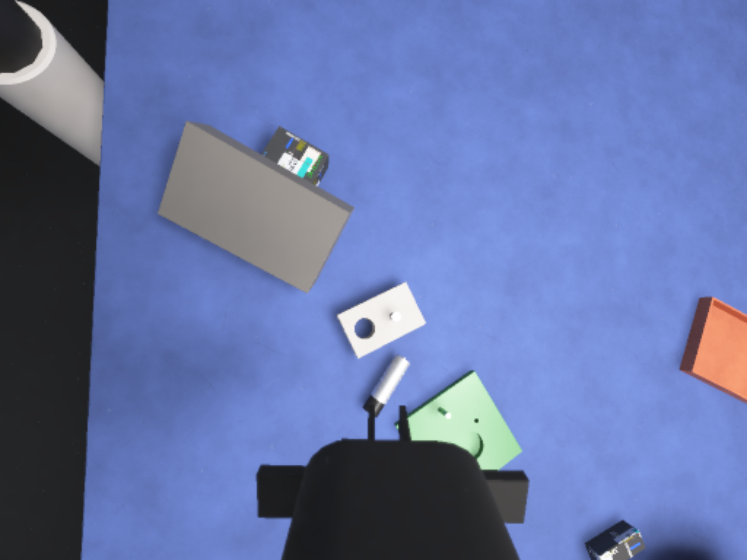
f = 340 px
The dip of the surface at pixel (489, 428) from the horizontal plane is 0°.
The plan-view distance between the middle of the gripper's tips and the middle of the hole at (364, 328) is 41 mm.
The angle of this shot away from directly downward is 11°.
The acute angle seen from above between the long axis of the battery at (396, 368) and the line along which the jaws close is 58°.
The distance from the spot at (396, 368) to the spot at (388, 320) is 50 mm.
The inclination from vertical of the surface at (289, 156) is 90°.
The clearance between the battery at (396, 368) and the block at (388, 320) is 16 mm.
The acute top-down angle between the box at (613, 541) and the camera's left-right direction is 22°.
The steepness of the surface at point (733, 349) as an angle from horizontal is 0°.
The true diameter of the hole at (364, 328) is 22 mm.
